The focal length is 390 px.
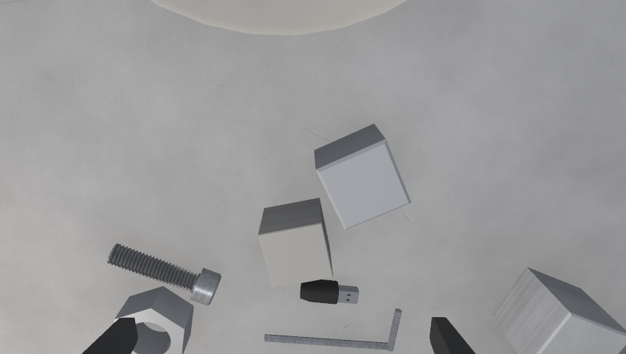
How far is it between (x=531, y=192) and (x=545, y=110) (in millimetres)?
45

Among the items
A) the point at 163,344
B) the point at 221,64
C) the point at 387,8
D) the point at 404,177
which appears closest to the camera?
the point at 387,8

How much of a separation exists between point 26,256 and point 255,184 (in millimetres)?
140

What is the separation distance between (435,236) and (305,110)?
4.08 inches

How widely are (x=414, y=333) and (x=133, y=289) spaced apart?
0.176 metres

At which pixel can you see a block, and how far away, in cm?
(295, 243), 19.0 cm

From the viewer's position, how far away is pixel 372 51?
190 millimetres

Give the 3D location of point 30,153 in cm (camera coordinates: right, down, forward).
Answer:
(-14.7, -1.2, 20.4)

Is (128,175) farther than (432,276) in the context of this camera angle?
No

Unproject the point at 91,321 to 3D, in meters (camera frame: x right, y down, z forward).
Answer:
(-0.136, 0.089, 0.241)

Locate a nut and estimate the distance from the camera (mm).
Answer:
(161, 313), 216 mm

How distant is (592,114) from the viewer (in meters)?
0.203

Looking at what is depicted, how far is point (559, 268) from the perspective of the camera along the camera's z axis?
0.771 feet

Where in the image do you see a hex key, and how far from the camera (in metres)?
(341, 341), 0.247 metres

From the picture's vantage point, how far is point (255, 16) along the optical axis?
0.162 metres

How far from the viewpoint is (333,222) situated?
0.221 meters

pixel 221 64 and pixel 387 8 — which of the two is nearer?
pixel 387 8

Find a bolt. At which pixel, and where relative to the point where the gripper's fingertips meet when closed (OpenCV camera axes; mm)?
[167,273], offset (-71, 3, 85)

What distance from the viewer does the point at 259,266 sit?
23.0cm

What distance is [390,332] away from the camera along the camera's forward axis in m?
0.246

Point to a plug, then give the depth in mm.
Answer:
[328,292], 223 mm

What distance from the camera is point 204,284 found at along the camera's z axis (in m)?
0.215
